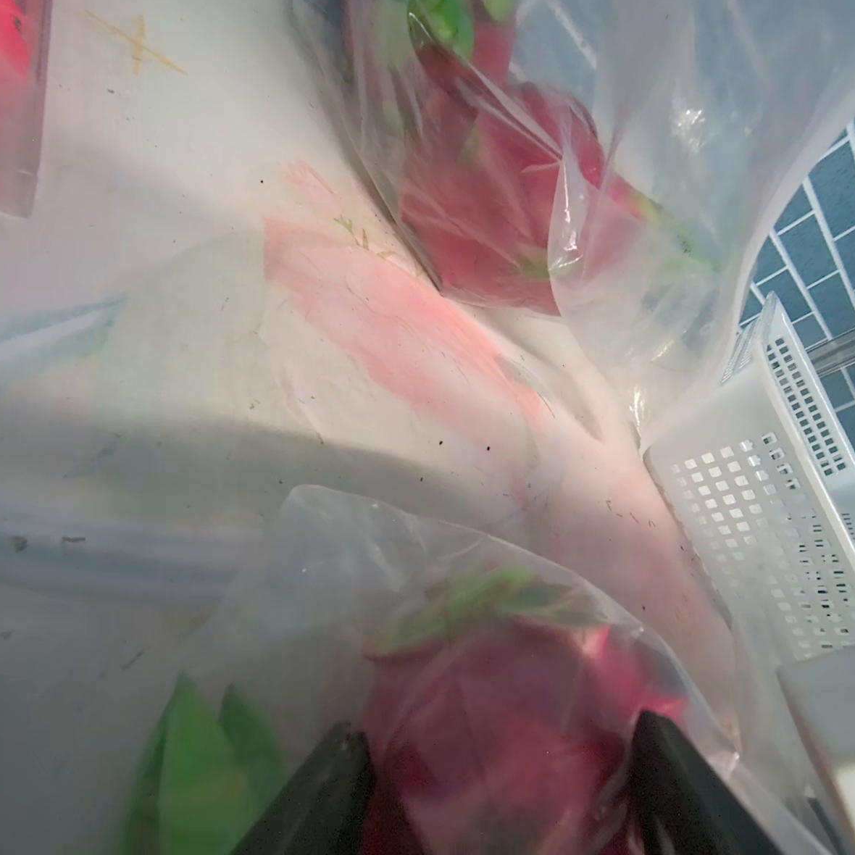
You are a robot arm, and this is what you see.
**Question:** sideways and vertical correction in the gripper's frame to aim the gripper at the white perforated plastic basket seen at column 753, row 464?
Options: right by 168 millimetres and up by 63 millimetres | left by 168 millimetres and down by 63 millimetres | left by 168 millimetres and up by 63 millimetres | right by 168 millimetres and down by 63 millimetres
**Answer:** right by 168 millimetres and down by 63 millimetres

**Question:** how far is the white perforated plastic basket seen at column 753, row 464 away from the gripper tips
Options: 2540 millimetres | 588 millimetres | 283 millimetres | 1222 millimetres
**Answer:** 283 millimetres

